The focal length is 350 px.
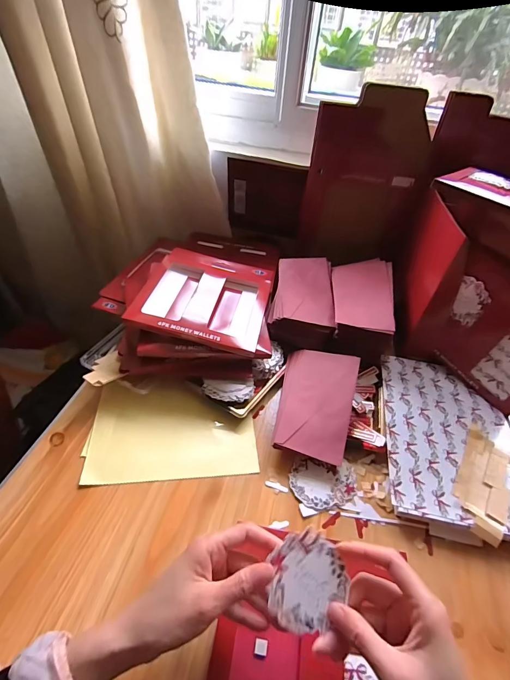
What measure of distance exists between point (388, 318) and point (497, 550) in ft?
1.07

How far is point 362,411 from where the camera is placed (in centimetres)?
52.5

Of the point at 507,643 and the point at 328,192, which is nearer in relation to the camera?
the point at 507,643

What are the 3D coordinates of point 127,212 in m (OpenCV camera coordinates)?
(-0.288, -0.288, 0.796)

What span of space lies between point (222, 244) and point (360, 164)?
336mm

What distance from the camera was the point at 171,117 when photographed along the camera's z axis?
67.2 centimetres

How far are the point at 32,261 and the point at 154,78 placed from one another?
1.957 ft

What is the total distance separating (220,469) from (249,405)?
9.8 centimetres

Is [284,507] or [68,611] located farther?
[284,507]

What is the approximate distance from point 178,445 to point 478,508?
0.38 m

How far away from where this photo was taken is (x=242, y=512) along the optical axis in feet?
1.39

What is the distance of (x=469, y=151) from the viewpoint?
0.60 metres

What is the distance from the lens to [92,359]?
544mm

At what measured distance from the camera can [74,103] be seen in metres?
0.64

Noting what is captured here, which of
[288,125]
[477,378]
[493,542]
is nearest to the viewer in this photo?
[493,542]

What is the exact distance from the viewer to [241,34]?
42.49 inches

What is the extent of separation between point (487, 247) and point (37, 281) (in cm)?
107.3

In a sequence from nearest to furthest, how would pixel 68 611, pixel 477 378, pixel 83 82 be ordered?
pixel 68 611 < pixel 477 378 < pixel 83 82

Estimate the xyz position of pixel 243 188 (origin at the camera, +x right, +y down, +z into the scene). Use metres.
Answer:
(-0.024, -0.328, 0.765)

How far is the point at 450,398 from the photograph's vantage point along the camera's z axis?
546mm

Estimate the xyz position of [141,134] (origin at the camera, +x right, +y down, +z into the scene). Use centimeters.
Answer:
(-22.3, -40.3, 69.1)

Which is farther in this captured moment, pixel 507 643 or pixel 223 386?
pixel 223 386

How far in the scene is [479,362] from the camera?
0.53 meters
